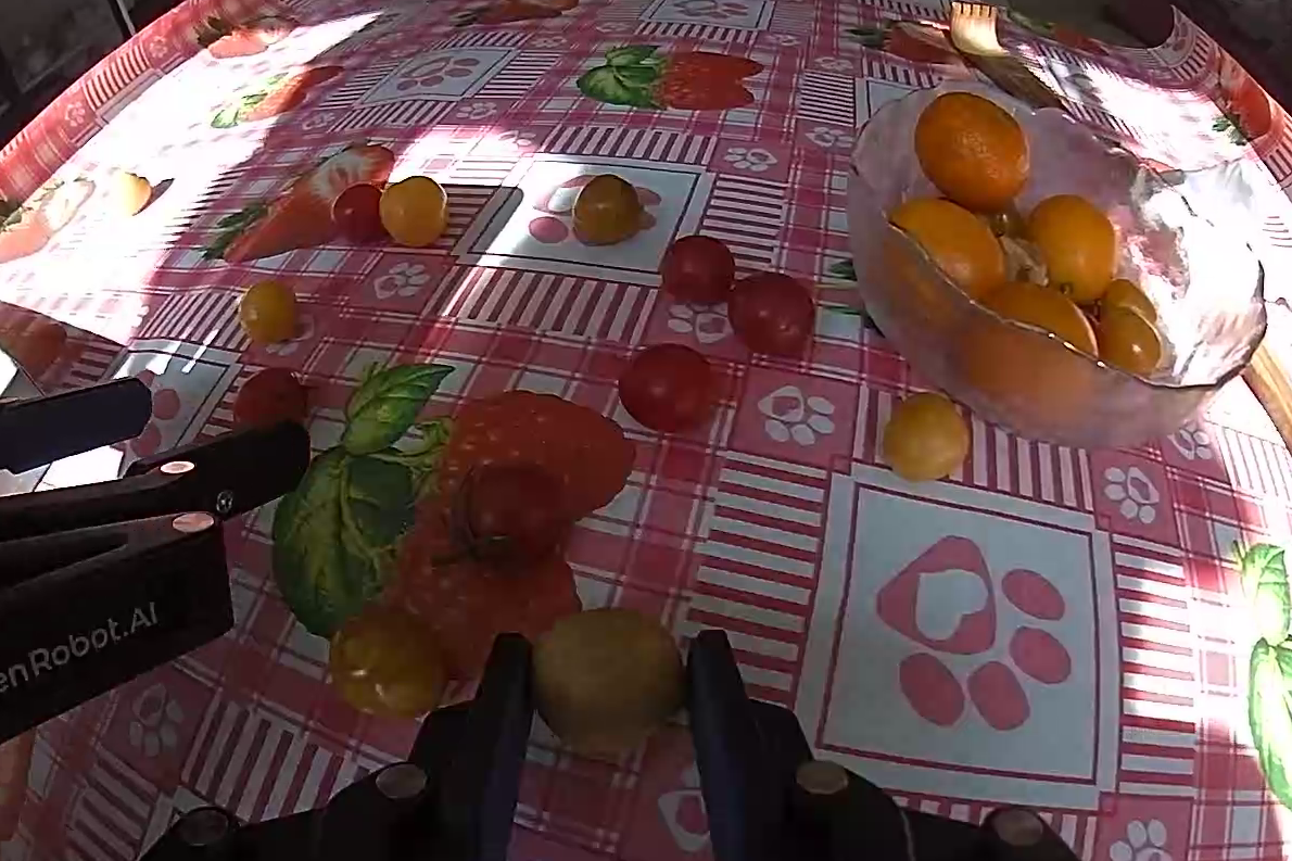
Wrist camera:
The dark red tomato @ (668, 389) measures 0.022 meters across.
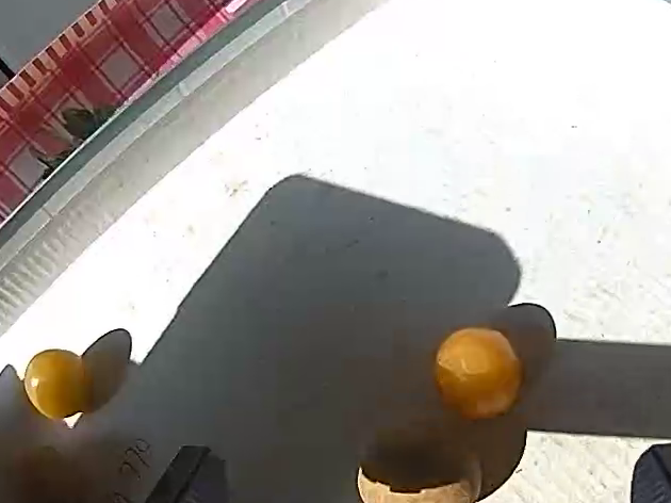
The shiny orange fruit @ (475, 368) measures 0.021 meters across.
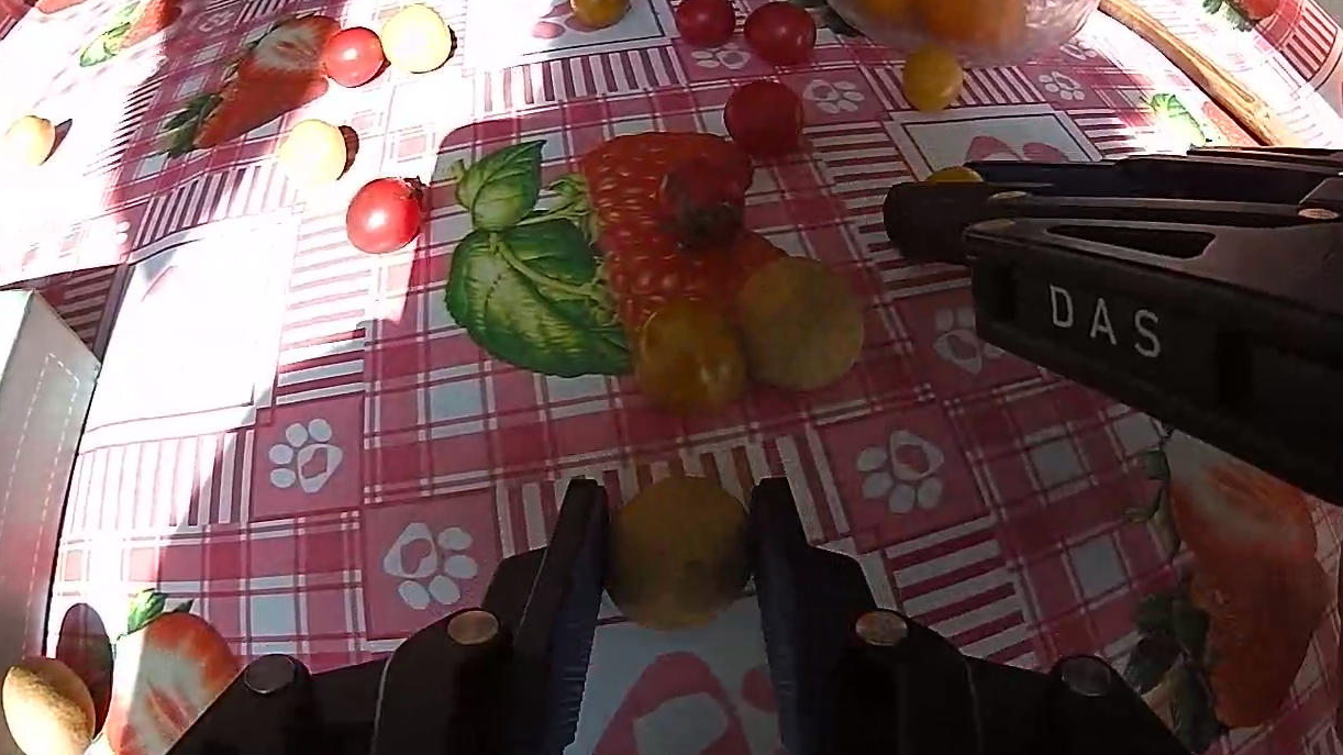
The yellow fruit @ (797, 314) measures 0.024 meters across.
